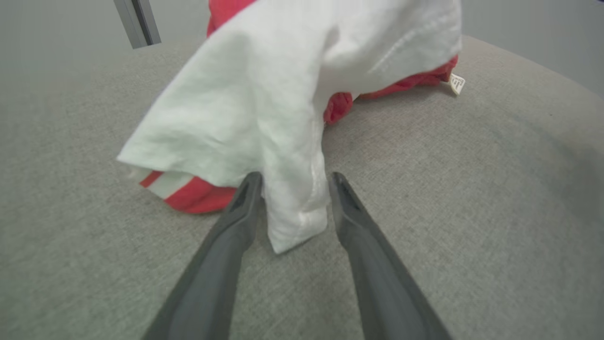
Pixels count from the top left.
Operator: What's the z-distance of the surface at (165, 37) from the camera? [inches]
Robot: That's 20 inches.
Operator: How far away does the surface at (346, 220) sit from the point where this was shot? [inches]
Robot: Depth: 3 inches.
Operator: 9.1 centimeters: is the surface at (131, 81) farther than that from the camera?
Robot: Yes
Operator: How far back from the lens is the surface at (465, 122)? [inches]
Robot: Its depth is about 7 inches.
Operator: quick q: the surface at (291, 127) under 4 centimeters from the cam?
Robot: No
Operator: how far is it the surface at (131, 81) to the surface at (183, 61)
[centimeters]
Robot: Roughly 5 centimeters in a straight line.
